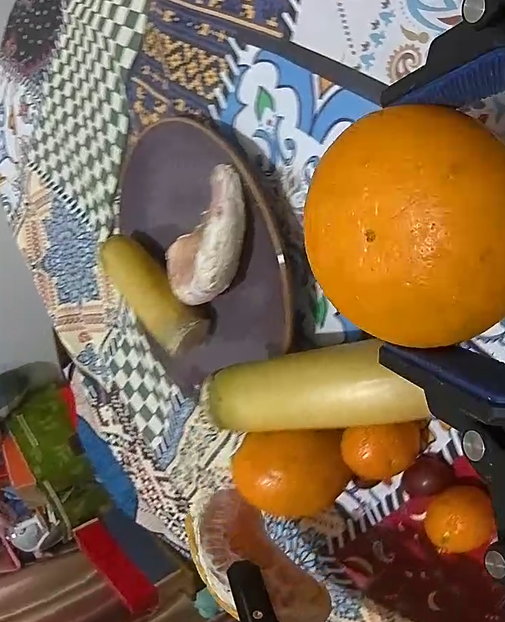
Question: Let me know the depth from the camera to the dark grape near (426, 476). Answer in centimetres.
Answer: Depth: 17.8cm.

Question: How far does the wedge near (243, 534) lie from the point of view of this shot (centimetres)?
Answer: About 23.1cm.

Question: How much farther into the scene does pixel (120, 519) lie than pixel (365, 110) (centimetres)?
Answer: Approximately 92.5cm.

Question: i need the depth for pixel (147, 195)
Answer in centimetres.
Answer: Its depth is about 29.1cm.

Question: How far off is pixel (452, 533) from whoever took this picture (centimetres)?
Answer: I'd estimate 15.8cm.

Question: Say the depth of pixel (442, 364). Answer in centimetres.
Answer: 9.3cm or so.

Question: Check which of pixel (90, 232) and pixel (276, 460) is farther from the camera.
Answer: It would be pixel (90, 232).

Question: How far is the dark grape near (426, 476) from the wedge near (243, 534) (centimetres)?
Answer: I get 11.3cm.

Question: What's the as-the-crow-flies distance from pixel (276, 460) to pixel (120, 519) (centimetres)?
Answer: About 109.7cm.

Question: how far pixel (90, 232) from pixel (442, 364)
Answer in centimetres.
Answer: Roughly 40.3cm in a straight line.

